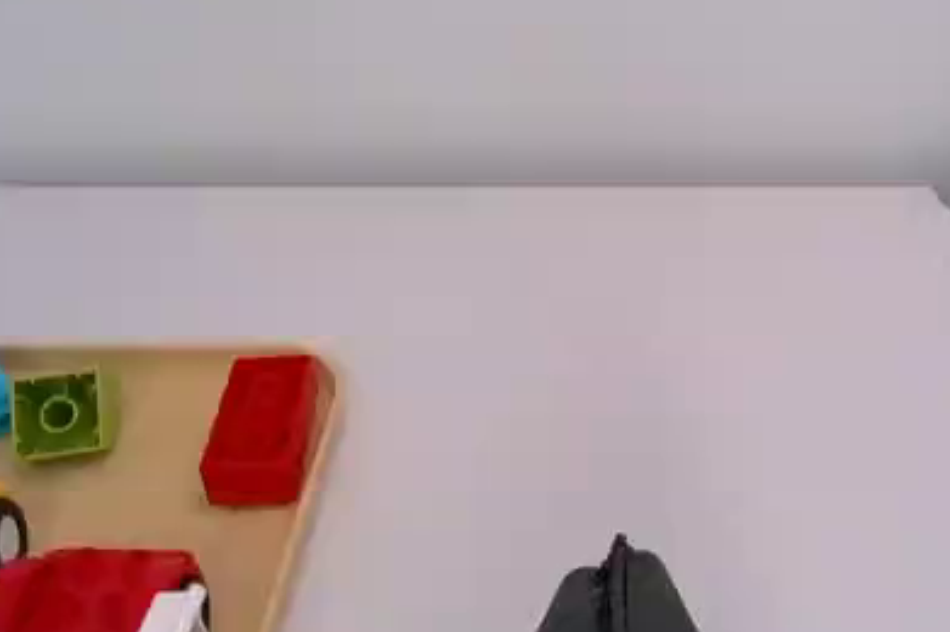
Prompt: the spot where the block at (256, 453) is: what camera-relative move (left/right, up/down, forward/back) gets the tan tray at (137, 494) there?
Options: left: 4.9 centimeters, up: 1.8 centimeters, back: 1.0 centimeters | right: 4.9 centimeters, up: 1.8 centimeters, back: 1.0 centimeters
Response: right: 4.9 centimeters, up: 1.8 centimeters, back: 1.0 centimeters

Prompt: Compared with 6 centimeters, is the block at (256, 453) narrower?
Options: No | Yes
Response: Yes

